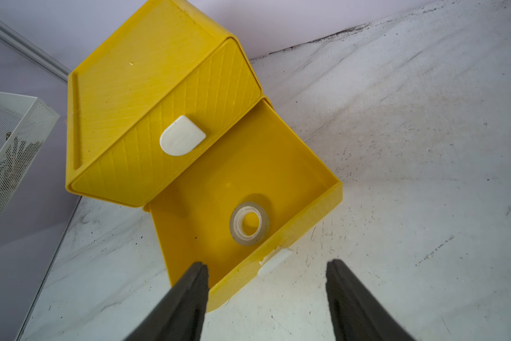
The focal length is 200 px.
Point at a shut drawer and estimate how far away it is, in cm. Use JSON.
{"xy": [198, 110], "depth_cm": 19.5}
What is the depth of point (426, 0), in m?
0.37
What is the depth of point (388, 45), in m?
0.38
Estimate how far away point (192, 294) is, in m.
0.08
